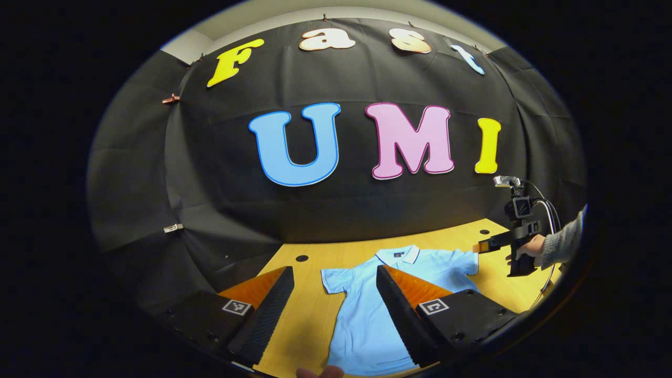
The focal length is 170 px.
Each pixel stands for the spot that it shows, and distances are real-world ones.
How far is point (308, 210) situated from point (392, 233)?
0.372 m

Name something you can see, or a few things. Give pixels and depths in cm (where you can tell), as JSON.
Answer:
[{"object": "wooden table", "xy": [315, 320]}, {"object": "grey sleeve", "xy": [564, 244]}, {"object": "light blue polo shirt", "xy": [367, 310], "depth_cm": 32.2}]

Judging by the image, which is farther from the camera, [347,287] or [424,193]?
[424,193]

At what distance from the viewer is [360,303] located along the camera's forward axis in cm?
35.1

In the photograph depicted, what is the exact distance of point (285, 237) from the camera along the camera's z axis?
0.709 m

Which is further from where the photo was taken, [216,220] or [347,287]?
[216,220]

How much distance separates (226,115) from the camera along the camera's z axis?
0.510 m

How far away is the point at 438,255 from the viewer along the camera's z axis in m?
0.490

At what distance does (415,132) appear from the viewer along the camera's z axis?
0.522 meters

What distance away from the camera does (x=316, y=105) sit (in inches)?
20.33

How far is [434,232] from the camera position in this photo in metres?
0.657

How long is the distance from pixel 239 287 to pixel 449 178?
73.1 cm

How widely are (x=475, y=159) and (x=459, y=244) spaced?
421 millimetres

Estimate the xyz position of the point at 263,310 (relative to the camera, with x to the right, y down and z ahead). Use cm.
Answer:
(-4.3, 8.1, 7.0)

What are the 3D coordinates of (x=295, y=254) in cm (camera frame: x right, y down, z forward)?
(-16.6, 30.9, 66.3)

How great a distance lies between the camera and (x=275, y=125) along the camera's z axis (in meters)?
0.533

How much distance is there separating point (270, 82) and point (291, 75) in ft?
0.290

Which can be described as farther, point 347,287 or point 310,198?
point 310,198
